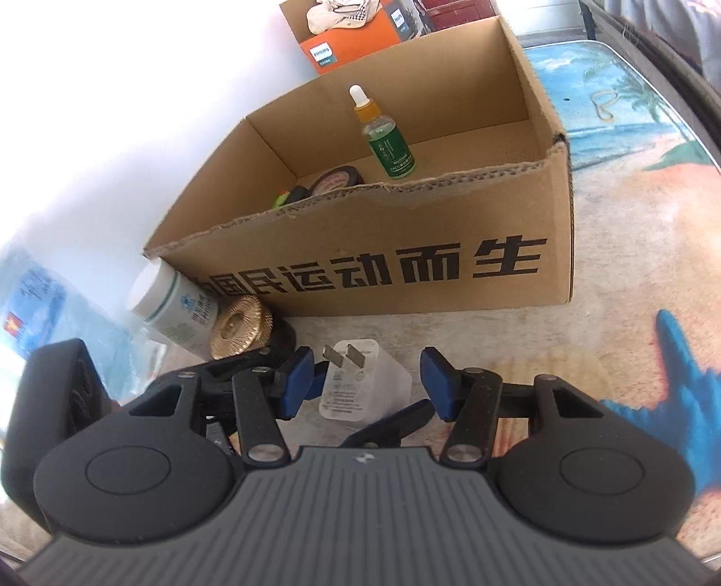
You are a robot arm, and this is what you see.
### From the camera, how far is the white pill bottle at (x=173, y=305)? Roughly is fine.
I'd say 22 cm.

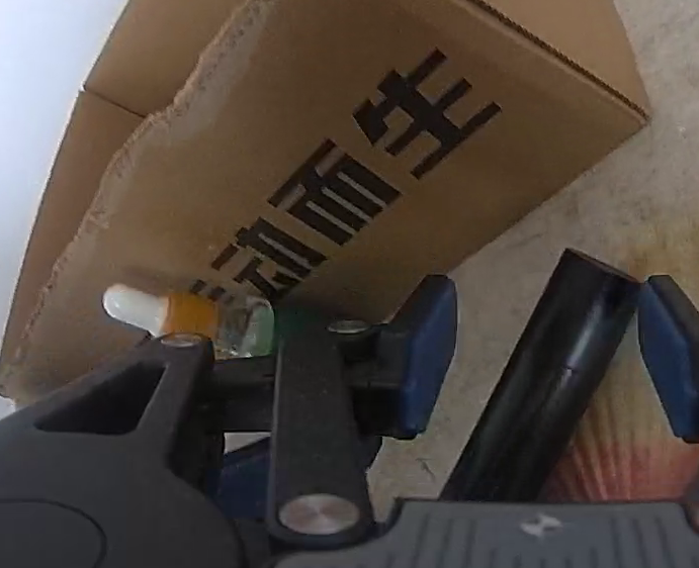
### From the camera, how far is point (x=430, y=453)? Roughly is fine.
I'd say 23 cm.

